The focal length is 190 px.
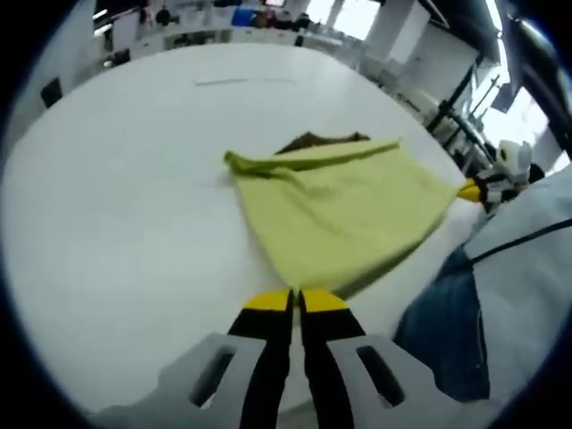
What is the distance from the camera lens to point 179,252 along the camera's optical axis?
157 millimetres

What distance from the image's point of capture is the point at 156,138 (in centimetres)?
22.1

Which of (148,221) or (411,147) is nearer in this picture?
(148,221)

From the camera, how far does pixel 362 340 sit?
57 mm

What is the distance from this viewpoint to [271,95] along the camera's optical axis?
356 mm

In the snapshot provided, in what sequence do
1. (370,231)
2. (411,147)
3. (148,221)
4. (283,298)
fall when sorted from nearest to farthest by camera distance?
(283,298), (148,221), (370,231), (411,147)

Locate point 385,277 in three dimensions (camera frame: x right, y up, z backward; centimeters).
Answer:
(10.9, -8.0, -19.8)

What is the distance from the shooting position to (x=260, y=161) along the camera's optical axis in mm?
213

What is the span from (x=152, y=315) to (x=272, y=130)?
11.57 inches

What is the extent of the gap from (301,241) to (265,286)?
0.178ft

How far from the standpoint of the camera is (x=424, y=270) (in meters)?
0.217

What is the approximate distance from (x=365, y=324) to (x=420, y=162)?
39.6cm

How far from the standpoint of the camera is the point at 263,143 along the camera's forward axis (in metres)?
0.263

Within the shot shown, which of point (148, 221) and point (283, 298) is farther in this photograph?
point (148, 221)

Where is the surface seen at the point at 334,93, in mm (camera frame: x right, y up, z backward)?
(115, 327, -452)

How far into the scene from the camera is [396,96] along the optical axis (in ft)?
10.644

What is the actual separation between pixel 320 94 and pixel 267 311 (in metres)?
0.490
